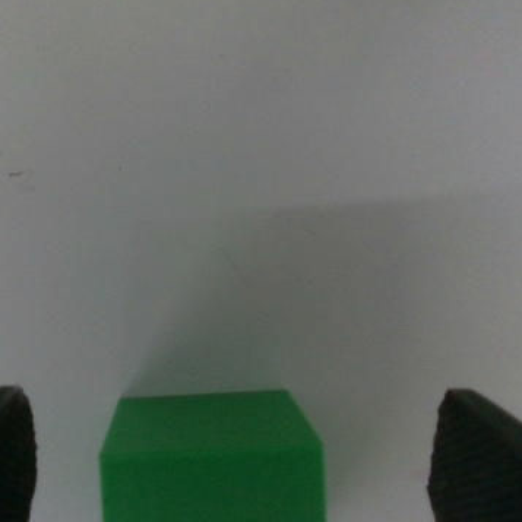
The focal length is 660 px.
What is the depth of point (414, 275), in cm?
19.2
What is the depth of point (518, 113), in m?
0.192
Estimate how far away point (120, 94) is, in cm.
19.1
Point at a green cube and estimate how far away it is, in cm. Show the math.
Position in the image: (209, 455)
Edge pixels: (100, 456), (322, 456)
Span in the image = 322 - 100 = 222 px
True span ~ 5.2 cm
Depth = focal length * true span / span in the image = 660 * 5.2 / 222 = 15.5 cm
